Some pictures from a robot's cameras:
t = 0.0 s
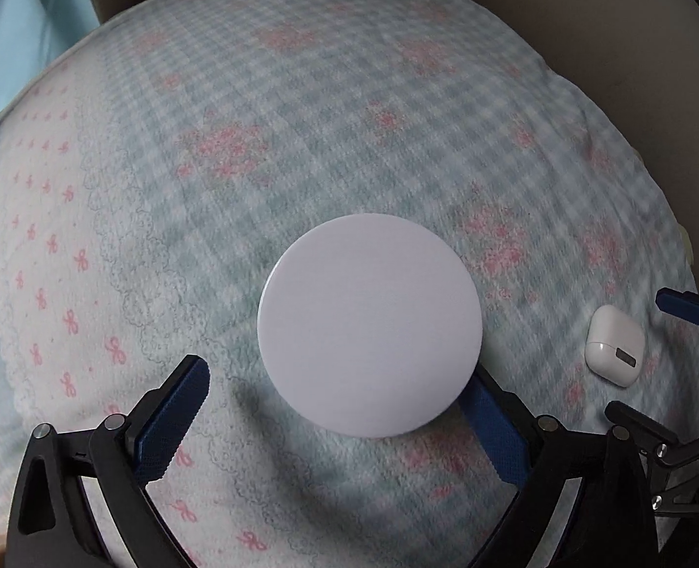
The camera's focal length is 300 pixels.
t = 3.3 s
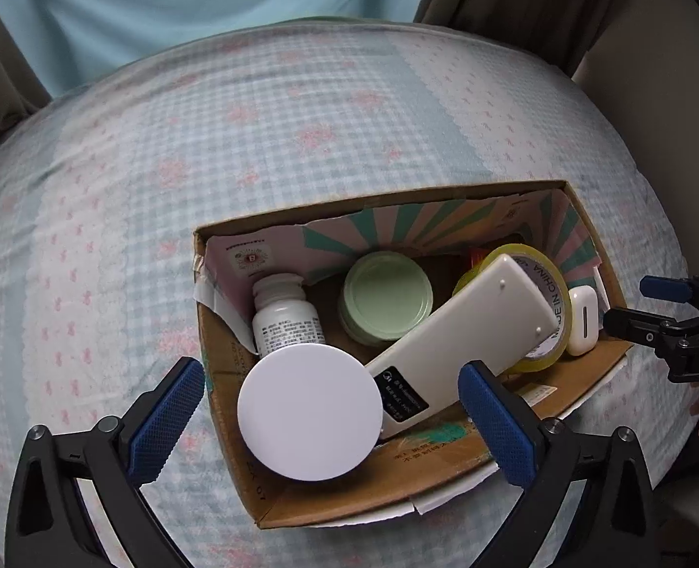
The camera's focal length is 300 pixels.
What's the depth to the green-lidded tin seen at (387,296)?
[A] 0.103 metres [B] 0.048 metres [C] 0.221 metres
C
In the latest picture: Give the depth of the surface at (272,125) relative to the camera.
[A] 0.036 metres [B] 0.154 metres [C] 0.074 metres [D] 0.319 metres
D
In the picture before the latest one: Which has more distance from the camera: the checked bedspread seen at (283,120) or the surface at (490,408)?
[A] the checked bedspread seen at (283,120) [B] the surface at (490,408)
A
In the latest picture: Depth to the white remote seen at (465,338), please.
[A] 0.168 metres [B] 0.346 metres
A
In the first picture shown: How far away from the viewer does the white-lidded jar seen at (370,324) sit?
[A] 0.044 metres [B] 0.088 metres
B
